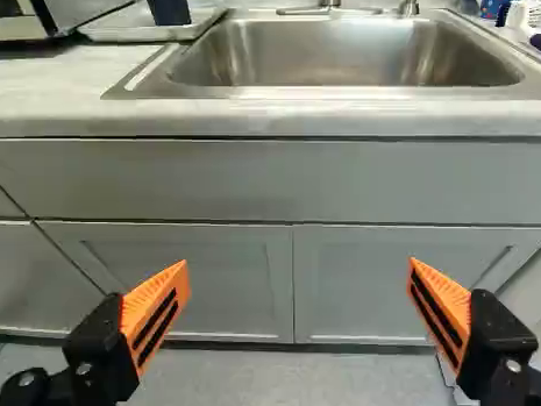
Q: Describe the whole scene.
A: A metal sink is set into a light countertop above grey cabinets, with a pale floor below. Two black gripper fingers with orange tips reach in from the lower left and right. A few partly visible items sit along the top edge of the counter.
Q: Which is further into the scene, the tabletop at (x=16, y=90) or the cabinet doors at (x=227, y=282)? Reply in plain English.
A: Ranking the tabletop at (x=16, y=90) and the cabinet doors at (x=227, y=282) by depth, the farther comes out as the cabinet doors.
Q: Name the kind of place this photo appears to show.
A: It appears to be a kitchen or kitchen-like area with a counter and cupboards.
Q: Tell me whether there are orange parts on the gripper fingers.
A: Yes, the gripper fingers have orange tips.
